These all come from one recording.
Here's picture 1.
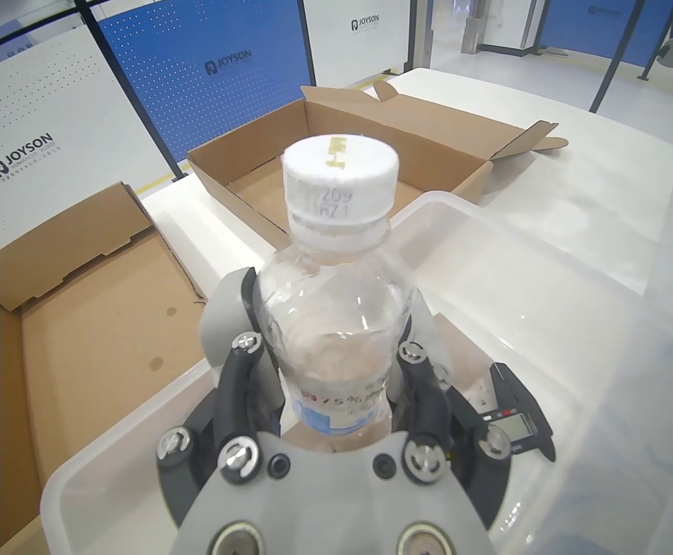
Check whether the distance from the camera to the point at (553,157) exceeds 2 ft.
no
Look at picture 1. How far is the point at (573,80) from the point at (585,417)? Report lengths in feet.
Around 13.8 ft, point to point.
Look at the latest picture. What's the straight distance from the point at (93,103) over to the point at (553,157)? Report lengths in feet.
About 7.7 ft.
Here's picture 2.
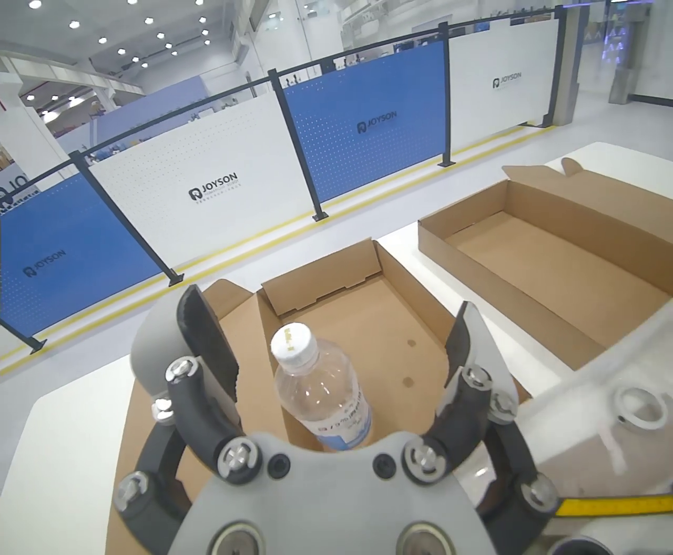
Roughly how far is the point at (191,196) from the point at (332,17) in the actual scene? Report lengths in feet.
~7.6 ft
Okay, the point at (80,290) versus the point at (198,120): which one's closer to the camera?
The point at (198,120) is closer to the camera.
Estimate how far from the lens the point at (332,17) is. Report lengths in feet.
The point at (332,17) sits about 7.7 ft away.
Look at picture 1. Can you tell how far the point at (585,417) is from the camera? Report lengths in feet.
Roughly 0.6 ft from the viewpoint.
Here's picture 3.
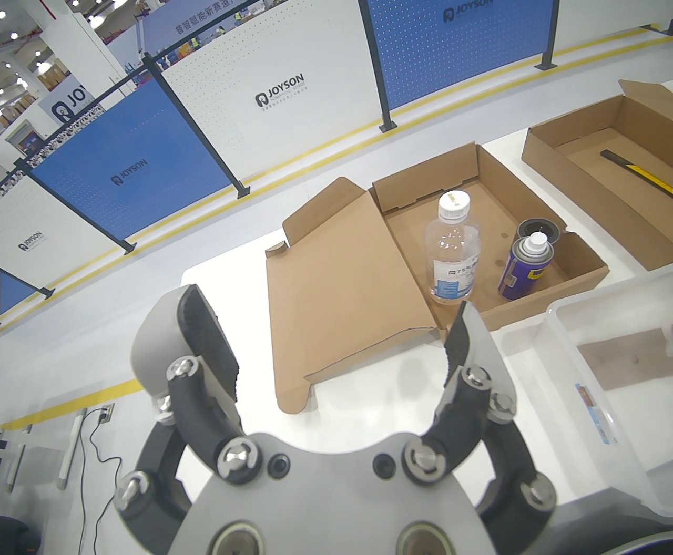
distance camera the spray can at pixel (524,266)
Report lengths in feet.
That's 1.0 ft.
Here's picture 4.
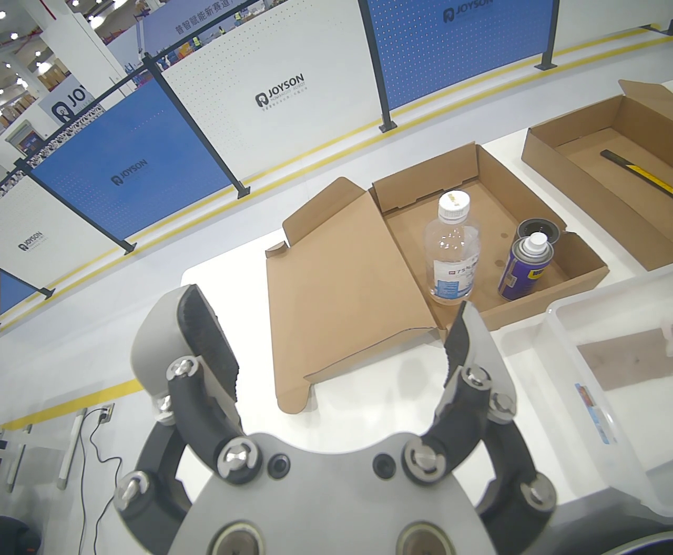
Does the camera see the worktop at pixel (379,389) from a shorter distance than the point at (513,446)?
no
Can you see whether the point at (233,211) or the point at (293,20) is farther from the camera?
The point at (233,211) sits farther back.
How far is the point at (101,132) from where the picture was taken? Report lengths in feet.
6.0 ft, roughly.
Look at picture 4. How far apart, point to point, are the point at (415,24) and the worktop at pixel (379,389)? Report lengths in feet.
Best guess: 8.2 ft.
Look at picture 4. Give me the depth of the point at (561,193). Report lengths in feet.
I'd estimate 1.4 ft.
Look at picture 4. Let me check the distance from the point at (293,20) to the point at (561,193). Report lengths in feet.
~6.9 ft
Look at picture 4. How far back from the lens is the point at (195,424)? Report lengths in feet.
0.2 ft or so.
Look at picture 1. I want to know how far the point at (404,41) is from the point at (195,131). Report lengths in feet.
Around 8.1 ft.
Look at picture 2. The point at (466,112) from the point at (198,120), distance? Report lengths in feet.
I'd say 7.8 ft.
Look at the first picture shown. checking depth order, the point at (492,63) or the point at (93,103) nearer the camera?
I'd say the point at (93,103).
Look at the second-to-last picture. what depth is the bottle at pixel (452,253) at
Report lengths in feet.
The depth is 0.9 ft.
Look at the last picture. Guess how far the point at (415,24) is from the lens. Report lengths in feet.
Estimated at 5.5 ft.
